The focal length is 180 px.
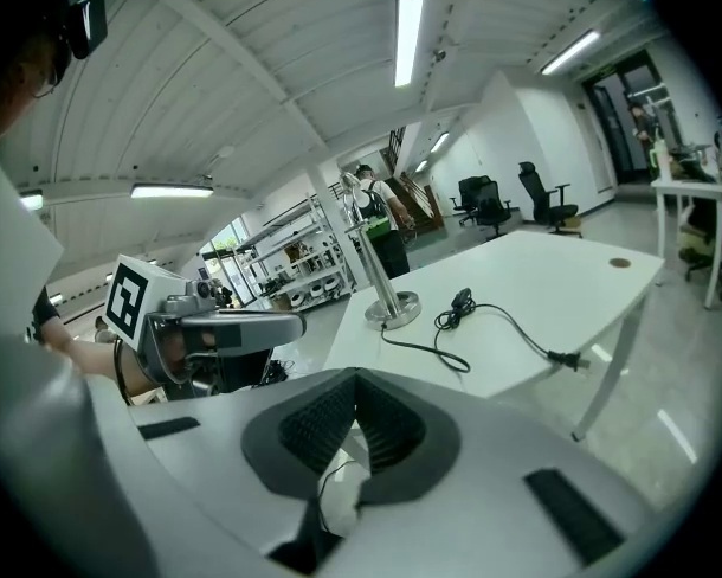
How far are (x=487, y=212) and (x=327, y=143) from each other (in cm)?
316.6

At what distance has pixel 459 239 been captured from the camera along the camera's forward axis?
11.363ft

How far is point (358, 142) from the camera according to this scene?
8.992 feet

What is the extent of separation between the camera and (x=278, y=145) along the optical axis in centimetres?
224.0

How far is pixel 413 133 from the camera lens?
10.909ft

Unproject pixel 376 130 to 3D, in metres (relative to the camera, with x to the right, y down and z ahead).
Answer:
(0.311, -2.916, 2.625)

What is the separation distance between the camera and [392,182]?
17.434 ft

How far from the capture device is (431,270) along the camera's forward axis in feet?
2.178

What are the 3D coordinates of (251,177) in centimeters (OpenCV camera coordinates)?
(-209.9, -213.9, 273.8)

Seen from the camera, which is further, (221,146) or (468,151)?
(468,151)

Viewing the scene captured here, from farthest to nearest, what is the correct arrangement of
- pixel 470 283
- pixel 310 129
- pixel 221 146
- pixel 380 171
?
pixel 380 171 → pixel 310 129 → pixel 221 146 → pixel 470 283

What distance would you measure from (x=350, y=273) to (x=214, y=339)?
3.697 m

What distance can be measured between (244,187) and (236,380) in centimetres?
419.9

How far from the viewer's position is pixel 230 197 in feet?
8.842

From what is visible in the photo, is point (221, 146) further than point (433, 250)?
No

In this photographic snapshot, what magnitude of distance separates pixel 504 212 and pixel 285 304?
438.8 centimetres

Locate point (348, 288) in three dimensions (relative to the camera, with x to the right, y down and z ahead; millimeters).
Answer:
(-226, -10, 3238)

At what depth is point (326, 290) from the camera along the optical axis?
3.350m

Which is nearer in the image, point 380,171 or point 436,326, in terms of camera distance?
point 436,326

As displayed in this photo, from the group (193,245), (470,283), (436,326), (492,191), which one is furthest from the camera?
(193,245)

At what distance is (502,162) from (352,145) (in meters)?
3.065

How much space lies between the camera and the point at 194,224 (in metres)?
3.041

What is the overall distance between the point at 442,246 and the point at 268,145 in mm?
3755
